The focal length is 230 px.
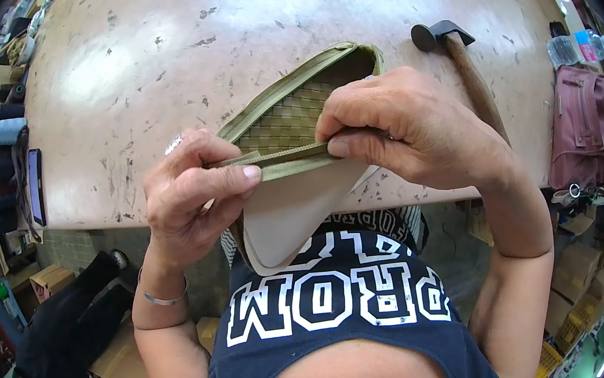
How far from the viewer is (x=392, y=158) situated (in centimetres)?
11.0

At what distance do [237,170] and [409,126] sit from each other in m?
0.09

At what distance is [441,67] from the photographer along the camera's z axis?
0.682 ft

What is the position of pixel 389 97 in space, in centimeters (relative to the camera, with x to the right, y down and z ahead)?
(3.9, -4.0, 9.0)

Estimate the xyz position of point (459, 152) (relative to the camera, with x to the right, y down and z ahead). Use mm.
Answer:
(74, -18, 88)

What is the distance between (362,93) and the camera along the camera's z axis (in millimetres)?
99

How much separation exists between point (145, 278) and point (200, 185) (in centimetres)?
15.3

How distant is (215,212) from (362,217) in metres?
0.22

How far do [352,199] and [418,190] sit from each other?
77 mm

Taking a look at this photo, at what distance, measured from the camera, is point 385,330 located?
15.3 cm

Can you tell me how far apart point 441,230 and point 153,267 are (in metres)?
1.23

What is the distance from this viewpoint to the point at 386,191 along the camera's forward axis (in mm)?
232

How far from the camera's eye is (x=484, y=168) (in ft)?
0.29

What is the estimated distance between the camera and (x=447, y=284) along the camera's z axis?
1100 mm

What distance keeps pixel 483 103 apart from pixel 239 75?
28.0cm

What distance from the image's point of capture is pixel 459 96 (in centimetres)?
21.2

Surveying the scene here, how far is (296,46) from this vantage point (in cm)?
20.9

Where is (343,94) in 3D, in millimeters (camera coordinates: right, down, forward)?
(20, -46, 104)
